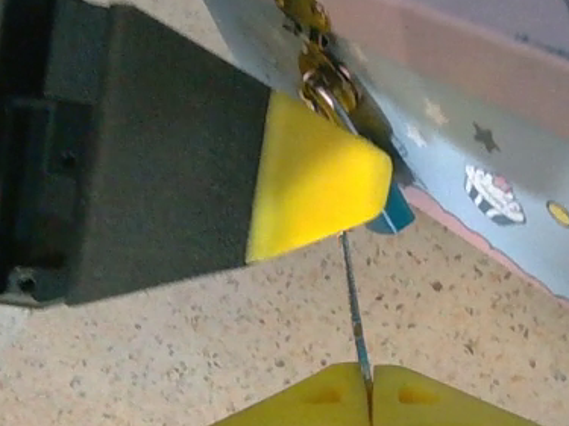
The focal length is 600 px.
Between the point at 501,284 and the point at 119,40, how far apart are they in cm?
13.9

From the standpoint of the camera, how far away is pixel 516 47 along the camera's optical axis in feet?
0.310

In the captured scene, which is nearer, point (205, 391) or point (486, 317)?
point (486, 317)

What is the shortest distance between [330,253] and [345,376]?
0.152 m

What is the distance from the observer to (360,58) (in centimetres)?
13.9

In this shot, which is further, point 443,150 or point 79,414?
point 79,414

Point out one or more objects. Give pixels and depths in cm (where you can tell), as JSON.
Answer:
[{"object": "padlock", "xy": [396, 211], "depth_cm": 14.3}, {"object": "key", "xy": [354, 300]}]

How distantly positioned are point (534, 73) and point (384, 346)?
0.135m

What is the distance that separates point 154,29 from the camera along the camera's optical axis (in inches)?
4.49

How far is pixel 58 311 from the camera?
0.344 m

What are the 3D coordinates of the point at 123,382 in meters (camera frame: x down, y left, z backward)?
(0.078, 0.073, -0.290)

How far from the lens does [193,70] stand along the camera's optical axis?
4.55 inches

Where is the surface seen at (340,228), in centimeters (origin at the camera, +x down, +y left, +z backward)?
(0.3, -1.3, -13.2)

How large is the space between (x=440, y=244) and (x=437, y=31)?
0.112m

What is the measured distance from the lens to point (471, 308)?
193 millimetres

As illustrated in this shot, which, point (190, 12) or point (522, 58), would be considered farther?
point (190, 12)

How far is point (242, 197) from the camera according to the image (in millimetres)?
119

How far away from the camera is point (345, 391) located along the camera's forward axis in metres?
0.083
